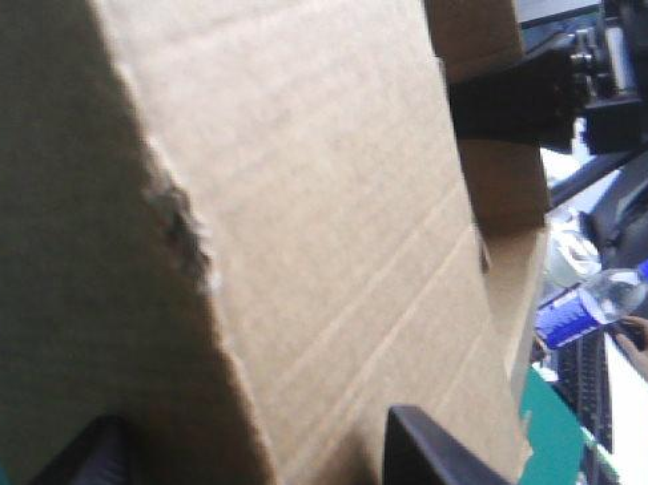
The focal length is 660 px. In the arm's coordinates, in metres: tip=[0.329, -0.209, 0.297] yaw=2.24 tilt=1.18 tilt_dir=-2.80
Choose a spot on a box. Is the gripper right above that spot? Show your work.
Box: at (182, 218)
Spot straight below the gripper: (259, 459)
Offset right in the image ≈ -0.036 m
Offset up in the image ≈ 0.016 m
Image right, in the arm's axes = (cos(yaw), sin(yaw)) = (cos(2.24), sin(2.24)) = (-0.620, 0.784)
Image up, in the arm's axes = (-sin(yaw), cos(yaw)) = (-0.784, -0.620)
Move = offset right * image right + offset up * image up = -0.036 * (-0.620, 0.784) + 0.016 * (-0.784, -0.620) = (0.010, -0.038) m
Goal = tip + move = (0.329, -0.209) + (0.010, -0.038) = (0.339, -0.247) m
Length of the move = sqrt(0.010^2 + (-0.038)^2) = 0.039 m
Lined up (within 0.02 m)? 0.039 >= 0.02, so no
